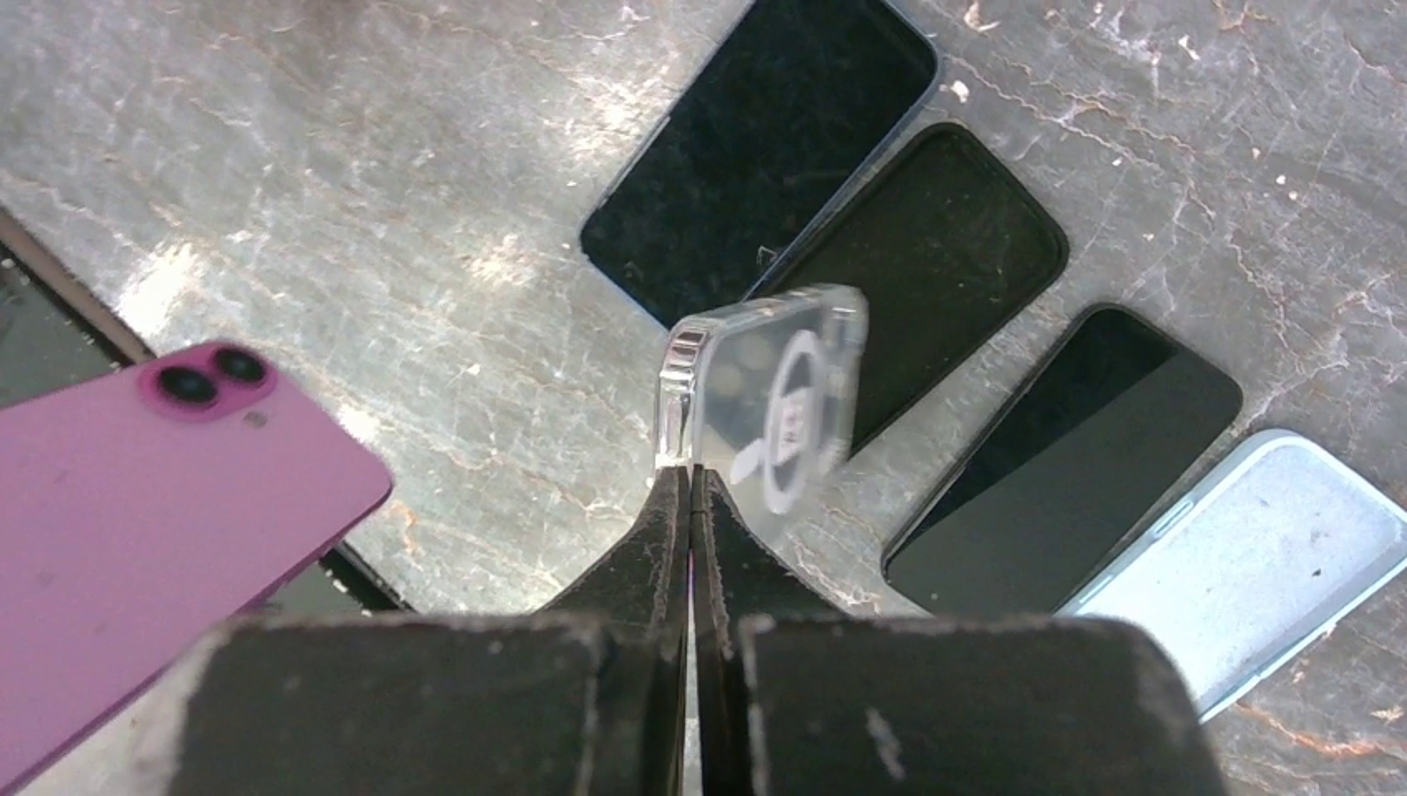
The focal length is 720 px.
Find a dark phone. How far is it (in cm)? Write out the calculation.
Position in the image: (1115, 415)
Opposite edges: (992, 423), (1124, 536)
Apparent span = √((1124 - 992)² + (536 - 423)²) = 174 px
Actual span ≈ 7.3 cm
Depth = focal length · actual span / apparent span = 720 · 7.3 / 174 = 30.2 cm
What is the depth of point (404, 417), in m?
0.34
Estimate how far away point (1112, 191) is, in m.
0.26
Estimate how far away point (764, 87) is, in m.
0.27
